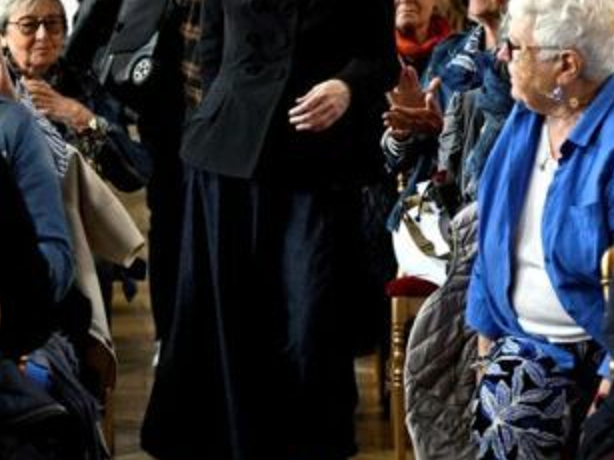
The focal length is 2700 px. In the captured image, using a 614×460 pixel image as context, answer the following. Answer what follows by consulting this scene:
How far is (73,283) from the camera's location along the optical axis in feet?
16.7

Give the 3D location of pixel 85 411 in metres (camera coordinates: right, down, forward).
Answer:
(-0.39, 0.32, 4.80)

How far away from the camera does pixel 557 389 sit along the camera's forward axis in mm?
5058

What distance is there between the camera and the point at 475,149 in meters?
6.21

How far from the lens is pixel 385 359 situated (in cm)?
783

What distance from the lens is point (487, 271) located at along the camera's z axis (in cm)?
520

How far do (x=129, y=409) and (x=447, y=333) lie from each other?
2.12m

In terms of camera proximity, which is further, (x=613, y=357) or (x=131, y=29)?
(x=131, y=29)

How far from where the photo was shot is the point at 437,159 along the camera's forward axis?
6.66m

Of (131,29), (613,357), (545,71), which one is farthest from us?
(131,29)

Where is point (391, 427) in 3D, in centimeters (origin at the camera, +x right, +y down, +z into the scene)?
(23, 54, 745)

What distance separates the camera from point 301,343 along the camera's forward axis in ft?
18.7

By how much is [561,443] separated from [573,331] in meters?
0.21

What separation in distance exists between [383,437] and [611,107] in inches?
94.6

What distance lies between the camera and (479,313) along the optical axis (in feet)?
17.1

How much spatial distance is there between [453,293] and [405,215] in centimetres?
101

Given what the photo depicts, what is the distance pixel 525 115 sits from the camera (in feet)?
17.3

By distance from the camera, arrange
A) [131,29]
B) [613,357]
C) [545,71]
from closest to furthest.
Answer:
1. [613,357]
2. [545,71]
3. [131,29]

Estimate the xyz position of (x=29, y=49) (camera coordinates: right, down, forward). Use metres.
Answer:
(-0.65, -0.43, 6.37)

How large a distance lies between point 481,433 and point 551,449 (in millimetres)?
166

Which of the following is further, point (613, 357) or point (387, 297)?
point (387, 297)

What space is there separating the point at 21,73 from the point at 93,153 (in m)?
0.25
